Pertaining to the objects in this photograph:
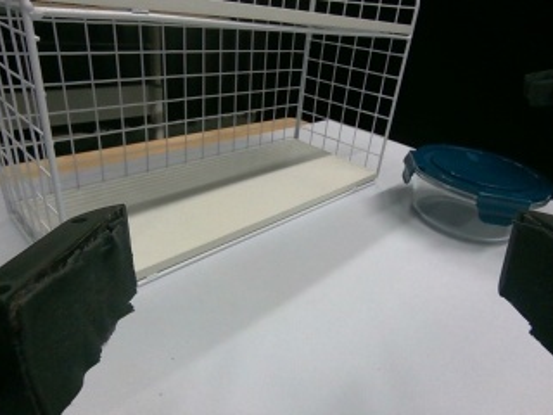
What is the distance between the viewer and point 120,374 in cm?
22.4

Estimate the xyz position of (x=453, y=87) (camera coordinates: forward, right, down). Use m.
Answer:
(0.727, 0.347, -0.235)

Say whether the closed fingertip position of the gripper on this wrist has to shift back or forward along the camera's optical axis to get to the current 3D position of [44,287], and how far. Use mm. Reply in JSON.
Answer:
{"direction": "back", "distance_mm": 53}

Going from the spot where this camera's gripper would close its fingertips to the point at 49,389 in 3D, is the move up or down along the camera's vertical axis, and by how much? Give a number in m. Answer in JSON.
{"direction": "down", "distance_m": 0.022}

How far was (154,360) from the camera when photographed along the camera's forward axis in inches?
9.27

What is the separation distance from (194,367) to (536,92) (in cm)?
39.7

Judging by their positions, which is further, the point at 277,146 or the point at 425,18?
the point at 425,18

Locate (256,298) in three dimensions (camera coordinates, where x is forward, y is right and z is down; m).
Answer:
(0.295, -0.015, 0.071)

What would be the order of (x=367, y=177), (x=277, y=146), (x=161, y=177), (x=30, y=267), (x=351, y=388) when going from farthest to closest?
(x=277, y=146) → (x=367, y=177) → (x=161, y=177) → (x=351, y=388) → (x=30, y=267)

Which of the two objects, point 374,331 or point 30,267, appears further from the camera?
point 374,331

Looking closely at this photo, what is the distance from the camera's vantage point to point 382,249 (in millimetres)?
375

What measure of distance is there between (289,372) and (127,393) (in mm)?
97

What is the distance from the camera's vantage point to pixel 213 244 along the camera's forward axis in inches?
13.31

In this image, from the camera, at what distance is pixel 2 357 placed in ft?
0.183

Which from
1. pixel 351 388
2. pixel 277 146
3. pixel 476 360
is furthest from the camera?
pixel 277 146

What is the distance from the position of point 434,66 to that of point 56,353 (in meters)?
0.826

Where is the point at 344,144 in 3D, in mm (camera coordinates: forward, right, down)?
(651, 119, -110)

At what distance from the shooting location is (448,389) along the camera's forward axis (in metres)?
0.237

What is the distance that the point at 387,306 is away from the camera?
11.85 inches

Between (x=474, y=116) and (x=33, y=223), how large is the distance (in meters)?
0.730

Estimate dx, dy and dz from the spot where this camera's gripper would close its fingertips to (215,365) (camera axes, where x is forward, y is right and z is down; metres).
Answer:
(0.123, -0.050, 0.092)

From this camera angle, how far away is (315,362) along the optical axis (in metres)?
0.247

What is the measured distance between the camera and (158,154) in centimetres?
50.1

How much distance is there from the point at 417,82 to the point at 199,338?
717 millimetres

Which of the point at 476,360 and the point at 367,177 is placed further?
the point at 367,177

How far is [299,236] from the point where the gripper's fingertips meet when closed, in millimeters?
268
